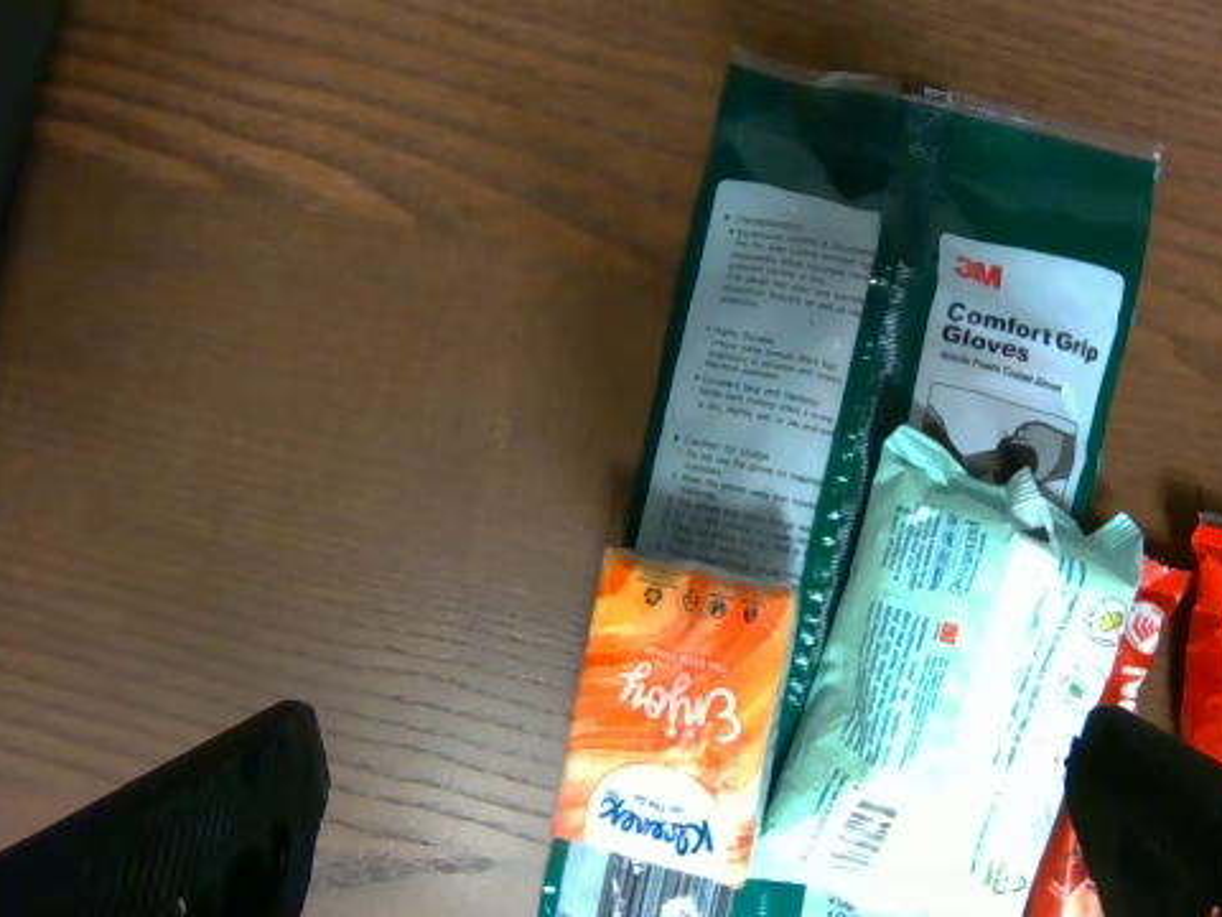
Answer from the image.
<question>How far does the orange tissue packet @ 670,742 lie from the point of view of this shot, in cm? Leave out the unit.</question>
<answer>20.3</answer>
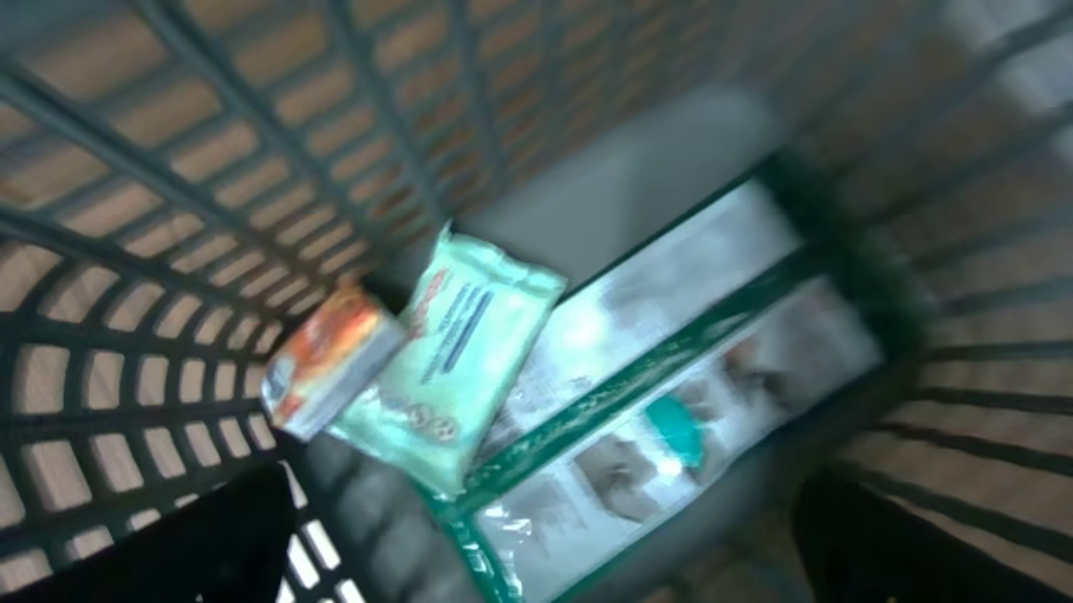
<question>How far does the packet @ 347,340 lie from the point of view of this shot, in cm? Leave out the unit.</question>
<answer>26.8</answer>
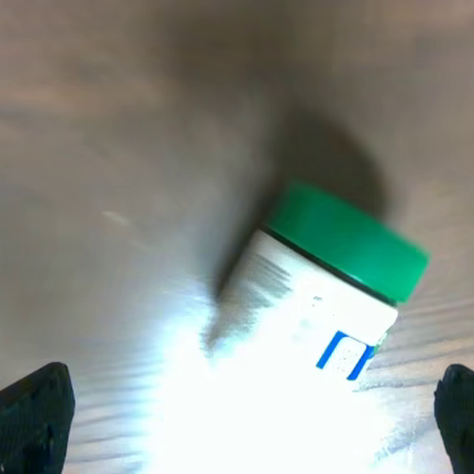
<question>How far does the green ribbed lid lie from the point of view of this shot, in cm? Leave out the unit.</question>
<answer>16.9</answer>
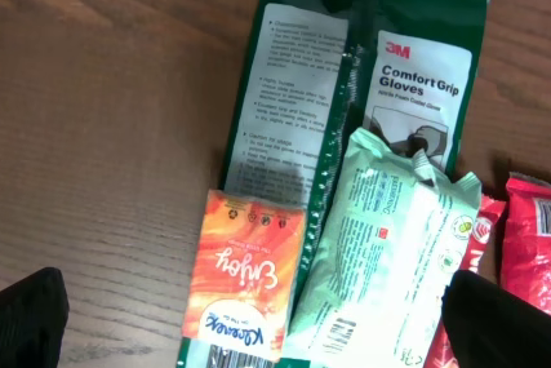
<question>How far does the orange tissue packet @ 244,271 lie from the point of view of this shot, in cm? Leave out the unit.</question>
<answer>20.3</answer>
